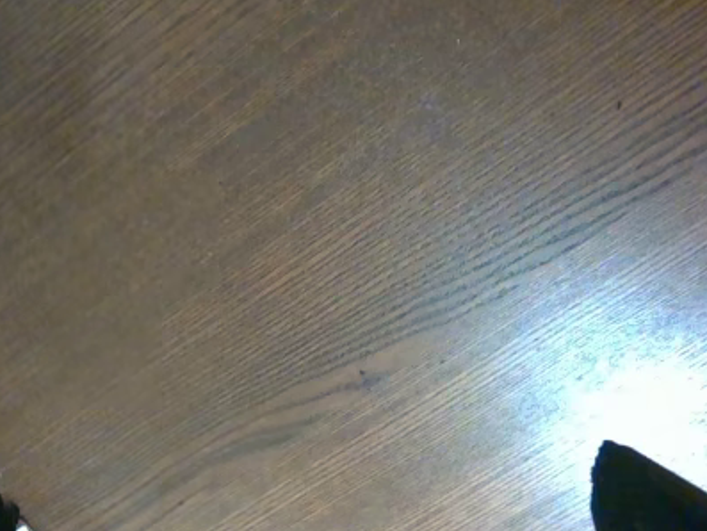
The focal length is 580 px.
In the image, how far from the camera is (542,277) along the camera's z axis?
28.2 centimetres

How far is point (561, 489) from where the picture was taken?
0.988 feet

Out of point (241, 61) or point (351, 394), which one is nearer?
point (241, 61)

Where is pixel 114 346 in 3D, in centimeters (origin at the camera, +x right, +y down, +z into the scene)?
(-11.5, 3.9, 26.5)

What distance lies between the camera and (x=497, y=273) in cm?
28.0

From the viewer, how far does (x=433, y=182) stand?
10.61 inches

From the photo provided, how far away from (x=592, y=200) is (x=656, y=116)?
0.04 metres

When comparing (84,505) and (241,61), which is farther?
(84,505)

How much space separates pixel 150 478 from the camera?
27.7cm

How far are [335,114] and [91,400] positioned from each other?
0.18 meters

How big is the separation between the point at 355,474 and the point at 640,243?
0.17 meters

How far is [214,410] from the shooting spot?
0.28 meters

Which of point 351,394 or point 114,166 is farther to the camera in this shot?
point 351,394

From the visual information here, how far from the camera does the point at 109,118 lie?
0.816 ft

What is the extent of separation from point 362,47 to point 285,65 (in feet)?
0.11

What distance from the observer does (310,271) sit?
0.885 feet

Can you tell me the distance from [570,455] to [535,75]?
18.1 cm

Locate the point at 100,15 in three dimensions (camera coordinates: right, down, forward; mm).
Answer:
(-111, -111, 242)

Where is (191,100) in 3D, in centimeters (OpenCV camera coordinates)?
(-7.3, -7.4, 25.2)

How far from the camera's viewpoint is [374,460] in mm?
288

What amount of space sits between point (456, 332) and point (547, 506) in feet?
0.34
